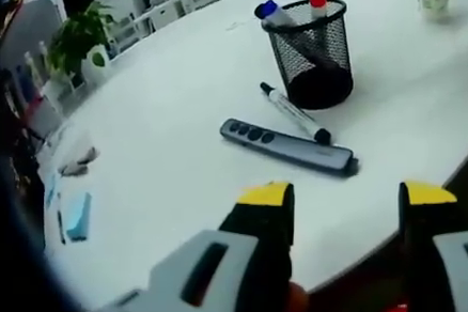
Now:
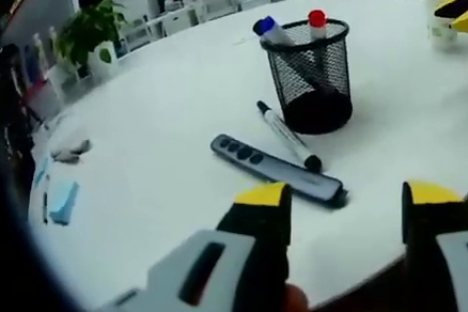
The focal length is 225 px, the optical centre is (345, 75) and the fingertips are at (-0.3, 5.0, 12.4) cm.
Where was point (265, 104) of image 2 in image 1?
[268, 84]
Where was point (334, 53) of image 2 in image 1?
[335, 30]
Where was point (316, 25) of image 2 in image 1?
[317, 5]
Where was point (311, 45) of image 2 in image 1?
[313, 24]
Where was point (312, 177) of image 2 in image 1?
[323, 149]
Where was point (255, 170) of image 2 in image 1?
[267, 149]
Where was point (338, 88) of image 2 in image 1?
[338, 63]
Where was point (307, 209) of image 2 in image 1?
[320, 180]
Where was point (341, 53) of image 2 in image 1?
[340, 30]
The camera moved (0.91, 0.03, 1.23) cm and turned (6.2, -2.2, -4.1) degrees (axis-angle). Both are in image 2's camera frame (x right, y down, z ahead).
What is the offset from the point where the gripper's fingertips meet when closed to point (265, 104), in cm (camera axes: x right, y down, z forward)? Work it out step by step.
Match in image 1: (268, 84)
Lens distortion: too large to triangulate
Depth by eye ≈ 26.1 cm
Right of the camera ≈ -9.8 cm
Down from the camera ≈ 3.6 cm
Offset = (right, down, depth) - fingertips = (-9.8, 3.6, 26.1) - (-0.3, 5.0, 12.4) = (-9.5, -1.4, 13.7) cm
Between the fingers? no
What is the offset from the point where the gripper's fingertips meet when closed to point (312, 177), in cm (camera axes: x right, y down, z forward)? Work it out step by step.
Match in image 1: (323, 149)
Lens distortion: too large to triangulate
Depth by eye ≈ 16.3 cm
Right of the camera ≈ -2.6 cm
Down from the camera ≈ 8.1 cm
Offset = (right, down, depth) - fingertips = (-2.6, 8.1, 16.3) - (-0.3, 5.0, 12.4) = (-2.3, 3.1, 3.9) cm
Between the fingers? no
